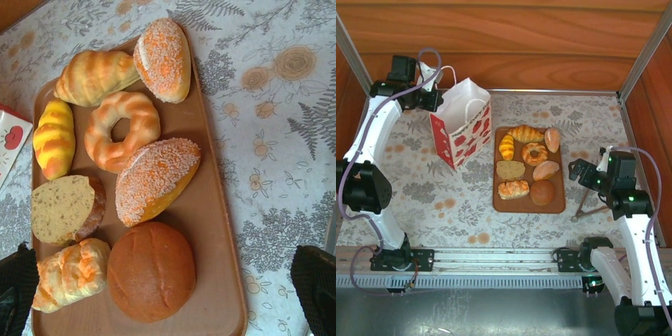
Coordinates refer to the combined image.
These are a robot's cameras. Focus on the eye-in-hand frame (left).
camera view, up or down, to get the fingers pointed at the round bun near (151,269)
down
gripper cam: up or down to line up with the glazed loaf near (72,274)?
down
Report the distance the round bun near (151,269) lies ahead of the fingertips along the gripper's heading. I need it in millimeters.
106 mm
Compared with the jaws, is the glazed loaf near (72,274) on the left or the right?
left
